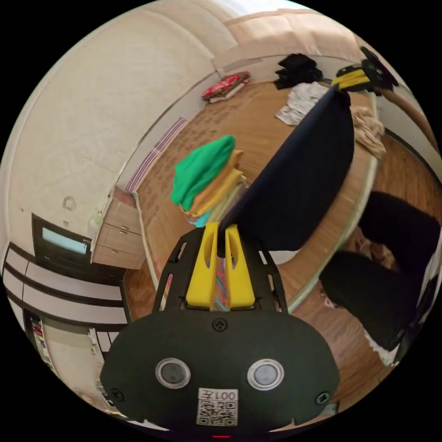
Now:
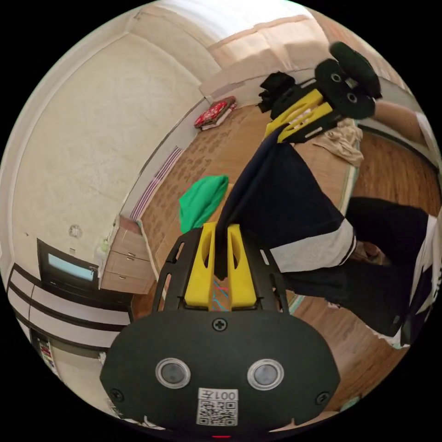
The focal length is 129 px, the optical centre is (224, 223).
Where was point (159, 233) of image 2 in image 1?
[154, 206]
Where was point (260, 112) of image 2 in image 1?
[275, 88]
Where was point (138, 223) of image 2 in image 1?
[134, 195]
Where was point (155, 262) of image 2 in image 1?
[146, 236]
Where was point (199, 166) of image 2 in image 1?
[203, 137]
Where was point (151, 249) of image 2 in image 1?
[143, 222]
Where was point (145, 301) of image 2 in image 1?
[138, 276]
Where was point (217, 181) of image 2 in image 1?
[220, 143]
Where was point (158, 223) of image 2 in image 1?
[153, 195]
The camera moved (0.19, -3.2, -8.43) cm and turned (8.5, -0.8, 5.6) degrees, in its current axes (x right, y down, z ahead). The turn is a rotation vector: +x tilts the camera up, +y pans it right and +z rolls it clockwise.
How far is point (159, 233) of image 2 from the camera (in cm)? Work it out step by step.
Same point in image 1: (154, 206)
Lens distortion: too large to triangulate
Estimated depth ≈ 115.5 cm
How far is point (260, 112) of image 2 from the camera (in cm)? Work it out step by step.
Same point in image 1: (275, 88)
Lens distortion: too large to triangulate
Estimated depth ≈ 98.5 cm
